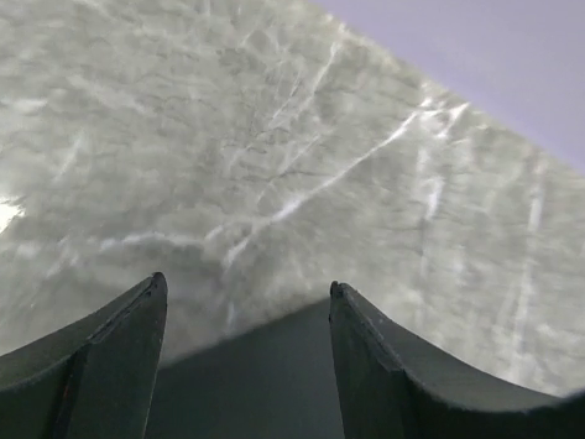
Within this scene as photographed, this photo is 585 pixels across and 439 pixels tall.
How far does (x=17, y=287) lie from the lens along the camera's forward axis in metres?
0.211

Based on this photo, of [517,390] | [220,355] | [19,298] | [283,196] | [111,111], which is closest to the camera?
[517,390]

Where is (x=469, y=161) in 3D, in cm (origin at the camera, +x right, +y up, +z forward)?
(12.1, 4.0, 34.0)

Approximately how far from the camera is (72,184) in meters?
0.223

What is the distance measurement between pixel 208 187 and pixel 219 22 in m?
0.088

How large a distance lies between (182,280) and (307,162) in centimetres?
9.8

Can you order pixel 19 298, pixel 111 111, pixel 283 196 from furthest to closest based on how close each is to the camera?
pixel 283 196, pixel 111 111, pixel 19 298

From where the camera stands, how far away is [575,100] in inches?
11.97

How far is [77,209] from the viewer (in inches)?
8.81

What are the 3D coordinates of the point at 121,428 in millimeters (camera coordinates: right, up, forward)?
(-37, -46, 103)

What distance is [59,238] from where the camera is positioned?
0.220m

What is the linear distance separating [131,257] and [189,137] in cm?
6.8

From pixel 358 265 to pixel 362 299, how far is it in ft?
0.571

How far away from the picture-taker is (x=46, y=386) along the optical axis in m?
0.068

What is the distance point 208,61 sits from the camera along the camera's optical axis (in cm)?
25.5

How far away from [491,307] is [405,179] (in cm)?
11.7

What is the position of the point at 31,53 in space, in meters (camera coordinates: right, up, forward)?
(-0.119, 0.076, 0.216)

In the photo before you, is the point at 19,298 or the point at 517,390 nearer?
the point at 517,390

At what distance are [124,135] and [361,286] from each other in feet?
0.533

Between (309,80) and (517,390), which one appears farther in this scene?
(309,80)

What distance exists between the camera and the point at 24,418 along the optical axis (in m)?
0.061

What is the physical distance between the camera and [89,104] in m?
0.227

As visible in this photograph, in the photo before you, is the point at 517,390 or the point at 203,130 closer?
the point at 517,390
